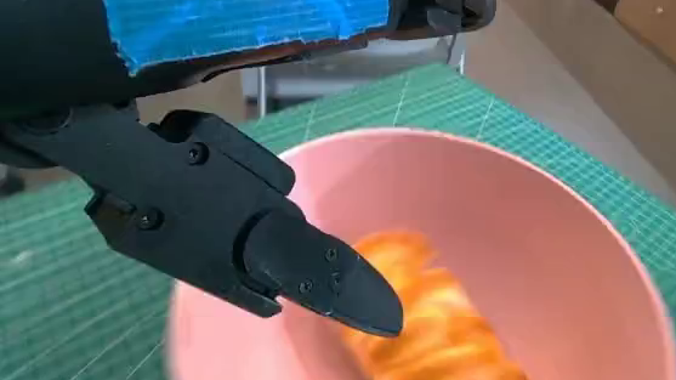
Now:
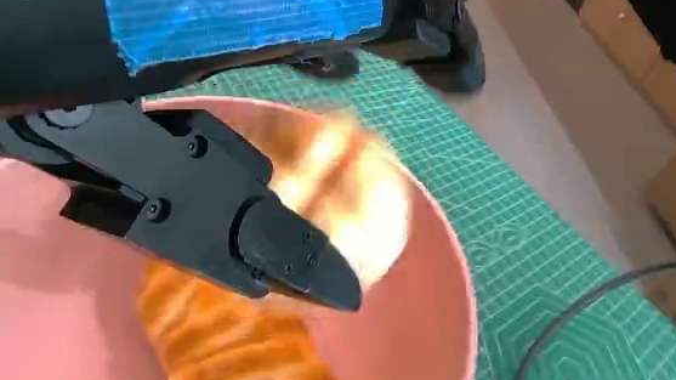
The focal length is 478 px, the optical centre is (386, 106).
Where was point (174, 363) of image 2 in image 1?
[379, 367]
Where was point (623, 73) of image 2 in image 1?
[671, 67]
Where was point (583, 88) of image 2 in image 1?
[633, 87]
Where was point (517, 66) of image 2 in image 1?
[562, 74]
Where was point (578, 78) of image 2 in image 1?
[626, 78]
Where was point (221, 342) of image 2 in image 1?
[421, 344]
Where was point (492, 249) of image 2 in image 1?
hidden
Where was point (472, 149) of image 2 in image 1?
[569, 153]
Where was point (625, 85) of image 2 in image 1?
out of view
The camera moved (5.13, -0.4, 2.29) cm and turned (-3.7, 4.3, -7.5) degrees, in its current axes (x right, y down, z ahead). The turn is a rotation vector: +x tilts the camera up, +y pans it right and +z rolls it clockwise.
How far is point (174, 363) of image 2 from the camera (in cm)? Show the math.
Same point in image 1: (379, 367)
Lens distortion: small
Without the rotation = (379, 367) rotated by (3.7, -4.3, 7.5) degrees = (313, 324)
Parallax in x = 313 - 174 = 139 px
Pixels from centre = 313 - 386 = -73 px
Depth = (focal length * move right - pixels from centre * move ahead) / parallax = (478 * 5.13 - (-73) * 2.29) / 139 = (2452.14 - (-167.17)) / 139 = 2619.31 / 139 = 18.8 cm
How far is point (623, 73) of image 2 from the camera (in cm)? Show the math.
Same point in image 1: (671, 67)
Lens distortion: small
Without the rotation = (671, 67) rotated by (3.7, -4.3, 7.5) degrees = (630, 72)
Parallax in x = 630 - 623 = 7 px, too small to triangulate
Estimated depth ≈ 222.0 cm
